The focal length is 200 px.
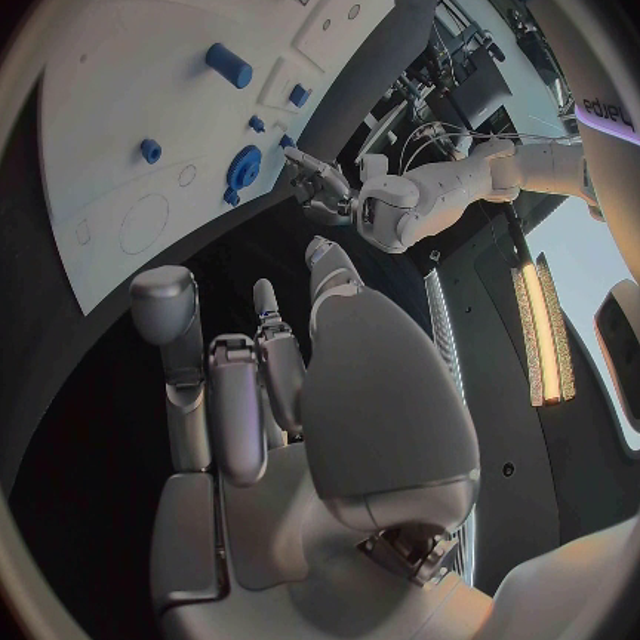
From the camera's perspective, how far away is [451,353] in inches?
58.81

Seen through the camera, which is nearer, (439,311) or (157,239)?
(157,239)

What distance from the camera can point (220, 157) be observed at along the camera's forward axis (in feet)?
0.652

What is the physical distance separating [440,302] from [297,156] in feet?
7.128

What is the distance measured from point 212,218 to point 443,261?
2.825 m

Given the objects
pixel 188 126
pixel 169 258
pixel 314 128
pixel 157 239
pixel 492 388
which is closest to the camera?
pixel 188 126

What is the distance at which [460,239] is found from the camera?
2192 mm

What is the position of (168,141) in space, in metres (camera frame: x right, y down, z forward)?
(-0.129, -0.123, 0.115)

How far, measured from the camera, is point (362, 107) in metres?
0.451

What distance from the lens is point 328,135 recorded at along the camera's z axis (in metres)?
0.442

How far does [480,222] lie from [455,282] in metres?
0.908

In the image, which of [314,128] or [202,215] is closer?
[202,215]

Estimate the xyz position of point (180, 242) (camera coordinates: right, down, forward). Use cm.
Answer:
(-20.7, -9.3, 24.5)

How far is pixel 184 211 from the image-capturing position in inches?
8.07

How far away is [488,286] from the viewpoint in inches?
57.68

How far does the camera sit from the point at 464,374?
4.173 feet

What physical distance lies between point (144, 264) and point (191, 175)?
107mm

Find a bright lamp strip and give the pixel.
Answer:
(540, 332)
